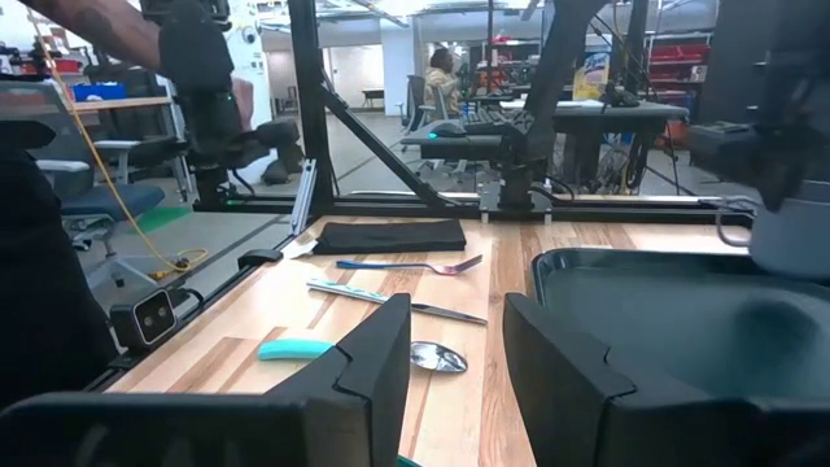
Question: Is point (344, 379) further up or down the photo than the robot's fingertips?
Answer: down

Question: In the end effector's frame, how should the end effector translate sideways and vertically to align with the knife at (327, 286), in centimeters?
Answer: 11.9 cm left; 17.9 cm down

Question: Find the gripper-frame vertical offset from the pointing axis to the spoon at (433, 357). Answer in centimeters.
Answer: 17.4 cm down

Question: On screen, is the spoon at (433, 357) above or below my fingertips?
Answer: below

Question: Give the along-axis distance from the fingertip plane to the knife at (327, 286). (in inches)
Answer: about 14.1 in

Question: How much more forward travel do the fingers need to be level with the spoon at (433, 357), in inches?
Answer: about 8.4 in

